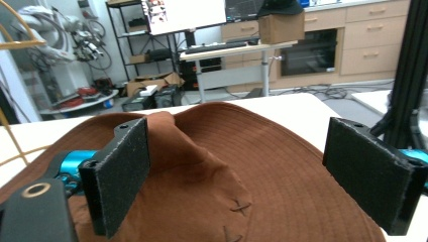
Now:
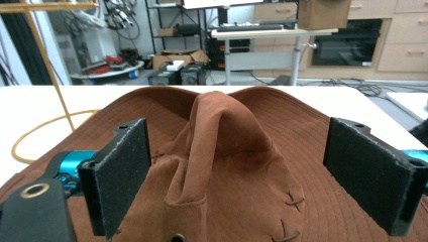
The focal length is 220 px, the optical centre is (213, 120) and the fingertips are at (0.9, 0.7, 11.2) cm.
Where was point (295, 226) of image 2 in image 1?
[238, 230]
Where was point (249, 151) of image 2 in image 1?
[185, 164]
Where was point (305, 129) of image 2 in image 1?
[256, 137]
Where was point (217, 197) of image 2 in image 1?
[155, 212]
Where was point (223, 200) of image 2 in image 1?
[161, 214]
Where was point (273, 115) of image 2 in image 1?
[227, 128]
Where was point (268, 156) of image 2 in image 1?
[205, 167]
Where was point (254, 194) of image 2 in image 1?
[197, 205]
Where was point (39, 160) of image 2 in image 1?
out of view
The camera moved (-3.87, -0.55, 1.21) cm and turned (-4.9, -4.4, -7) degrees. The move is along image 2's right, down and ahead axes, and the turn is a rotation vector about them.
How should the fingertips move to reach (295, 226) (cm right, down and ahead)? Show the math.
Match in image 1: (238, 230)
Lens distortion: small
Corrected for the turn = (238, 230) rotated by (4.9, 4.4, 7) degrees = (242, 211)
Shift in x = 242 − 295 = -53 px
Pixels from centre = 242 − 213 = 29 px
Depth = (focal length × move right − pixels from centre × move ahead) ÷ shift = (220 × (-3.87) − 29 × 1.21) ÷ (-53) = (-851.4 − 35.09) ÷ (-53) = -886.49 ÷ (-53) = 16.7 cm
Right of the camera = (x − centre x) × depth ÷ focal length = (295 − 213) × 16.7 ÷ 220 = 6.2 cm
Down from the camera = (y − centre y) × depth ÷ focal length = (226 − 120) × 16.7 ÷ 220 = 8.0 cm
Offset = (right, down, depth) − fingertips = (6.2, 8.0, 16.7) − (0.9, 0.7, 11.2) = (5.3, 7.3, 5.5) cm
Would closing now pinch that exact spot? no
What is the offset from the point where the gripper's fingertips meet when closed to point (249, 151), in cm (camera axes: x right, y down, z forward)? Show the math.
Match in image 1: (185, 164)
Lens distortion: small
Corrected for the turn = (185, 164) rotated by (4.9, 4.4, 7) degrees = (198, 142)
Shift in x = 198 − 249 = -51 px
Pixels from centre = 198 − 213 = -15 px
Depth = (focal length × move right − pixels from centre × move ahead) ÷ shift = (220 × (-3.87) − (-15) × 1.21) ÷ (-51) = (-851.4 − (-18.15)) ÷ (-51) = -833.25 ÷ (-51) = 16.3 cm
Right of the camera = (x − centre x) × depth ÷ focal length = (249 − 213) × 16.3 ÷ 220 = 2.7 cm
Down from the camera = (y − centre y) × depth ÷ focal length = (151 − 120) × 16.3 ÷ 220 = 2.3 cm
Offset = (right, down, depth) − fingertips = (2.7, 2.3, 16.3) − (0.9, 0.7, 11.2) = (1.8, 1.6, 5.1) cm
Would closing now pinch that exact spot? no
